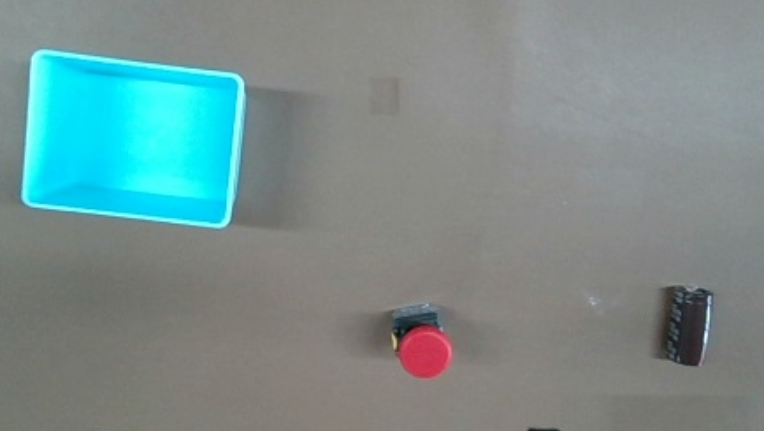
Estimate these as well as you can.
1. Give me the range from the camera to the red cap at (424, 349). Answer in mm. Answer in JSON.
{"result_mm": 497}
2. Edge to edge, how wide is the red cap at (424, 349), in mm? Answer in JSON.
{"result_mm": 40}
